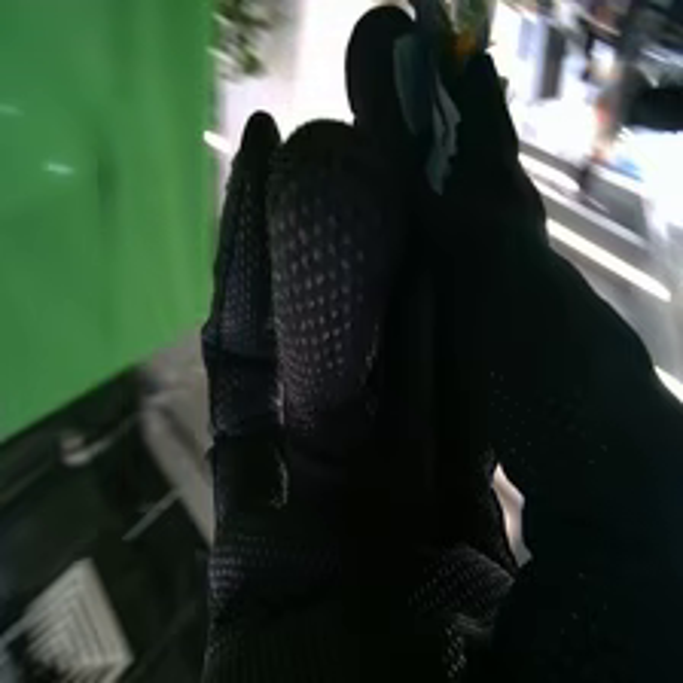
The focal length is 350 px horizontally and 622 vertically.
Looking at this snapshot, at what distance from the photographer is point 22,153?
2.974 ft

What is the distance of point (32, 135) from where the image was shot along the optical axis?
91.0cm

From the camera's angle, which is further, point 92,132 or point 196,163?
point 196,163

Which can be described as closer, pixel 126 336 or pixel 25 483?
pixel 126 336

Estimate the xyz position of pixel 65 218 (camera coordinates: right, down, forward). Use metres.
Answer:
(-0.834, -0.204, 1.020)

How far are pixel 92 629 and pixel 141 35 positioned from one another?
173.2 centimetres

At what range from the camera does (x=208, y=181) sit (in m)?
1.368

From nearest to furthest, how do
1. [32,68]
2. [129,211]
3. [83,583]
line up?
[32,68], [129,211], [83,583]

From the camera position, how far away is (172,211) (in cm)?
128.3

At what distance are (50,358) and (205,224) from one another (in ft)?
1.886

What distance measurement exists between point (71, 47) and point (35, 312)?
17.87 inches

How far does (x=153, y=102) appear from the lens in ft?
3.726

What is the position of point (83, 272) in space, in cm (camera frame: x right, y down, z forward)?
(-83.9, -12.0, 109.7)

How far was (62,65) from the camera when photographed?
921 millimetres

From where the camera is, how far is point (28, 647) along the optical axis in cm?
174.4

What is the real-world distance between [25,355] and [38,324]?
0.062 meters

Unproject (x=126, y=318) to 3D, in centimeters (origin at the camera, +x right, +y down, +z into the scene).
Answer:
(-79.4, -4.3, 124.4)

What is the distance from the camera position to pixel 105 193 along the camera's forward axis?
108.5 centimetres

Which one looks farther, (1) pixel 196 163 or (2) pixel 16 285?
(1) pixel 196 163

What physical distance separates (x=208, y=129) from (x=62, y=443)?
6.241 ft

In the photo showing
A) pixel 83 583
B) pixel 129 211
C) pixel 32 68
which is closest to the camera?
pixel 32 68

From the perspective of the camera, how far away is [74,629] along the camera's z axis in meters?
1.794

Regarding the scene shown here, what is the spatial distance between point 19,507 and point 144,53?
2.003 metres
